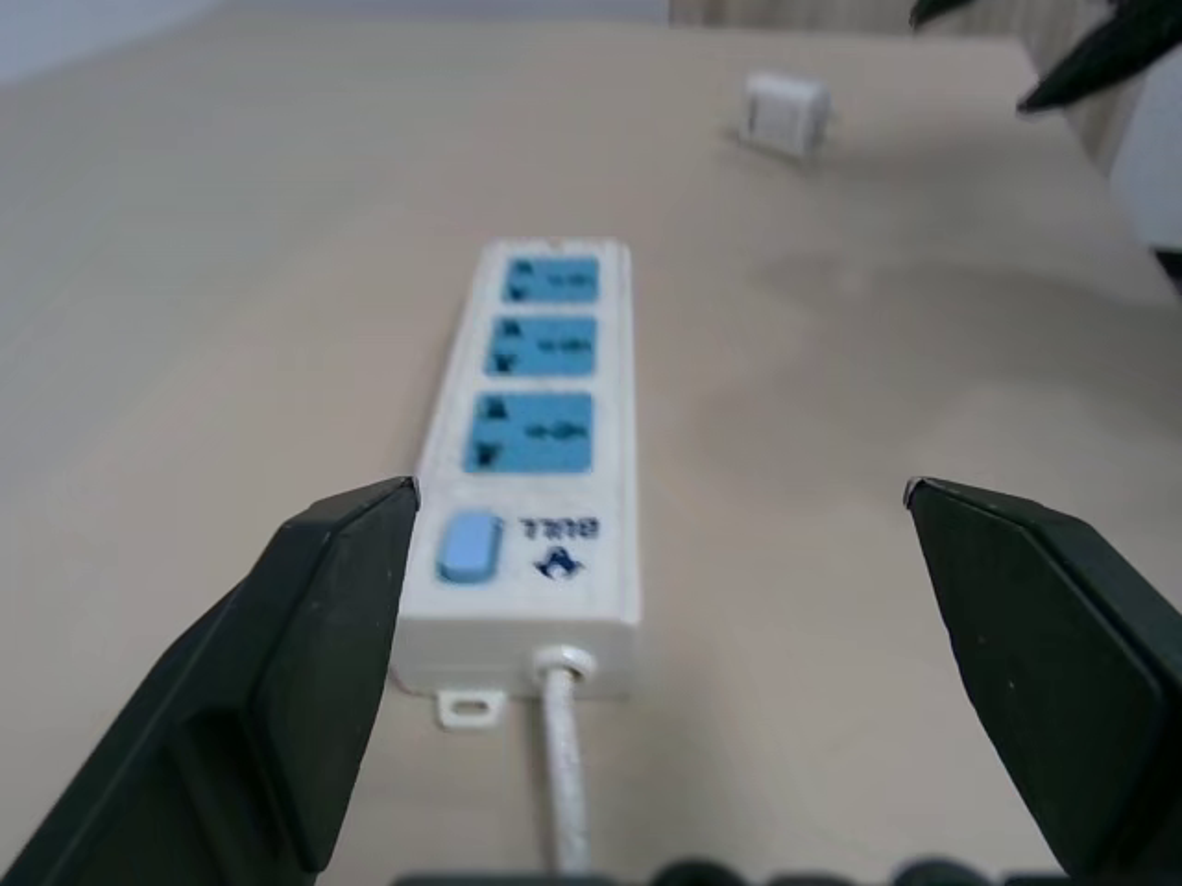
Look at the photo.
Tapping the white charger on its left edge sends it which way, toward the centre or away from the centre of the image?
away from the centre

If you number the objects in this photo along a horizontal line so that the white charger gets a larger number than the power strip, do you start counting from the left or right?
left

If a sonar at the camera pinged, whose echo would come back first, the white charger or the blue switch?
the blue switch

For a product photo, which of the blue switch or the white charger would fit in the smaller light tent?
the blue switch

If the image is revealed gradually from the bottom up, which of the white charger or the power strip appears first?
the power strip

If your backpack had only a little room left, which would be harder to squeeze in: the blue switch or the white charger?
the white charger

